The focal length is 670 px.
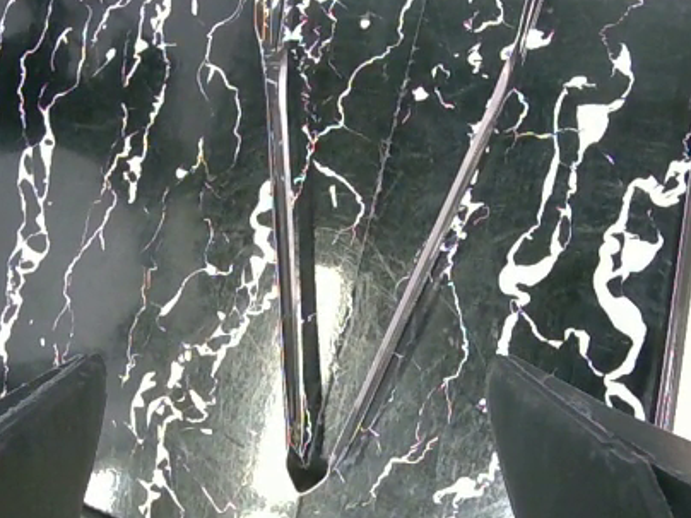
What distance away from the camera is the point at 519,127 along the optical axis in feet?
1.04

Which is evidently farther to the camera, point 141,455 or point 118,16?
point 118,16

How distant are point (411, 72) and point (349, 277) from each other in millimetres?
106

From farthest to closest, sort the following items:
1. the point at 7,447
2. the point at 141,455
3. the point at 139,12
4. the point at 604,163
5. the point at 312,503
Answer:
the point at 139,12, the point at 141,455, the point at 312,503, the point at 604,163, the point at 7,447

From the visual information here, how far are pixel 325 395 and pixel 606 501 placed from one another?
0.25 m

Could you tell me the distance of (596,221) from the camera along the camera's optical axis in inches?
11.99

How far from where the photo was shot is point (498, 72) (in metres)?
0.32

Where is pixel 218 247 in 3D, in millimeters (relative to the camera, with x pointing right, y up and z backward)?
(-69, 6, -359)

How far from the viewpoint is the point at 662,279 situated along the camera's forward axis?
0.966 feet

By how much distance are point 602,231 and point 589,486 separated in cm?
22.3

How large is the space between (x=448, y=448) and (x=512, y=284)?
82 mm

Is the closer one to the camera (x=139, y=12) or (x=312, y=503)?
(x=312, y=503)

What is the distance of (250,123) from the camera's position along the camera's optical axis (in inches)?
14.17

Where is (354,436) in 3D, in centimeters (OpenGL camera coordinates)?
(0.4, -8.7, -32.7)

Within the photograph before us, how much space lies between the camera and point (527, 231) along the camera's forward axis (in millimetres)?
313

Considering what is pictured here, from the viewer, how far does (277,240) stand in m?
0.35

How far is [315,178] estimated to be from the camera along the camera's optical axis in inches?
13.61

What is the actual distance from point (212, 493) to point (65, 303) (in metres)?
0.14

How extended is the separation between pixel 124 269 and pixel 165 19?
0.14 metres

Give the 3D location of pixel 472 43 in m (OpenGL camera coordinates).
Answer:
(0.060, 0.103, -0.329)

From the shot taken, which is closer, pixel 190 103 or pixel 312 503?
pixel 312 503

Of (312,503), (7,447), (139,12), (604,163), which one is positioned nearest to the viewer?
(7,447)

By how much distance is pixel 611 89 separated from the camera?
1.012 feet
